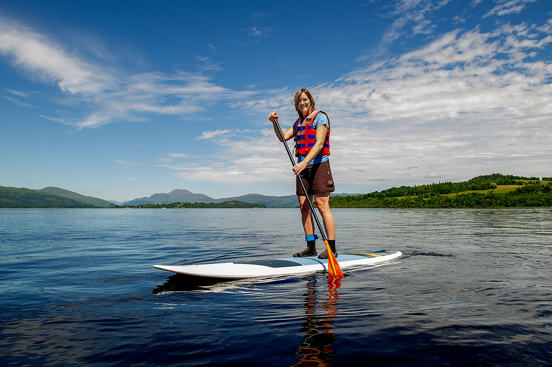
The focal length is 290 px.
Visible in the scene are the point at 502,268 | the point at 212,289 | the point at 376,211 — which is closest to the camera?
the point at 212,289

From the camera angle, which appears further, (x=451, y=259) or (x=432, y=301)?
(x=451, y=259)

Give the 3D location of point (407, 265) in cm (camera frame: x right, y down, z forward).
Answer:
(288, 180, 636)

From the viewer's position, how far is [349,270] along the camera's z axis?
19.4ft

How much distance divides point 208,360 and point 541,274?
20.0ft

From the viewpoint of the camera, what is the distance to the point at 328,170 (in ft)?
21.0

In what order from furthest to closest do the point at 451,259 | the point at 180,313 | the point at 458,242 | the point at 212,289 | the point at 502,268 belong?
the point at 458,242, the point at 451,259, the point at 502,268, the point at 212,289, the point at 180,313

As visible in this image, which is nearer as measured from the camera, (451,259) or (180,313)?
(180,313)

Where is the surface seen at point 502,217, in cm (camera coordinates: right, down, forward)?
(2204, 335, 2831)

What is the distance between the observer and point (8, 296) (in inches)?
168

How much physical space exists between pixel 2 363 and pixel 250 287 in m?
2.95

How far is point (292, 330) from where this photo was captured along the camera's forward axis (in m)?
2.87

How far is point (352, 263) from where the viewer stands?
6.30 m

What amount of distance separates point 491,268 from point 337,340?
5.05 m

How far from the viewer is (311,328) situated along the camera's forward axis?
115 inches

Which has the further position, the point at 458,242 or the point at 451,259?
the point at 458,242

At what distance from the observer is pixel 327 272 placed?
561cm

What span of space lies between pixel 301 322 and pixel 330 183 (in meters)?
3.69

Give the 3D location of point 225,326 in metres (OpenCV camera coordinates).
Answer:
(-0.53, 1.48, 3.01)

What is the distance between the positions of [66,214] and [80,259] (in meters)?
58.1

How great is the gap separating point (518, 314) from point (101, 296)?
17.5ft

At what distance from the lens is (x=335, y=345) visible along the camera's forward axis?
2545mm

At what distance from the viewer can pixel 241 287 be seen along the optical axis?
15.2ft
